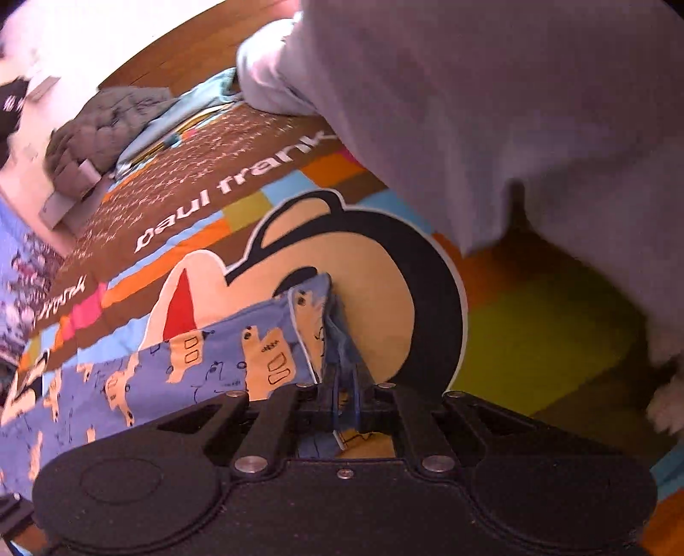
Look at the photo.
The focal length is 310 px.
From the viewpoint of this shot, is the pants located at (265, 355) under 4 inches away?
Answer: no
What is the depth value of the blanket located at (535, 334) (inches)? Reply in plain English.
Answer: I'd say 6.6 inches.
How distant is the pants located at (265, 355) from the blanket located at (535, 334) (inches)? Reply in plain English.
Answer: It comes to 7.3 inches.
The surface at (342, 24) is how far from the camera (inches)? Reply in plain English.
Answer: 4.4 inches from the camera.
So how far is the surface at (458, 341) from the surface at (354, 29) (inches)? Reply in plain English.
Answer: Around 7.1 inches, point to point.
